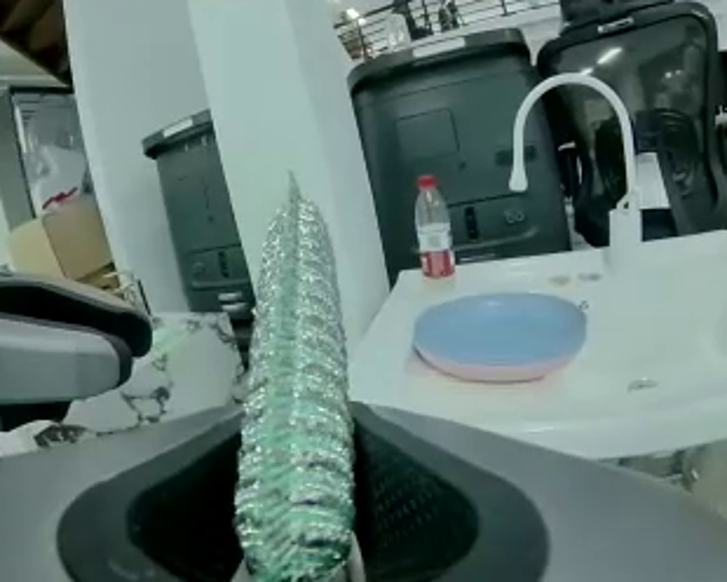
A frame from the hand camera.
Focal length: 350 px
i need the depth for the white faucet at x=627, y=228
56.3 cm

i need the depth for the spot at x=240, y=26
49.8 cm

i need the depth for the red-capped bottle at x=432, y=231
65.6 cm

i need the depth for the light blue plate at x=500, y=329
56.9 cm

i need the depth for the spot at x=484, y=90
82.5 cm

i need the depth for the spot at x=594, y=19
72.6 cm

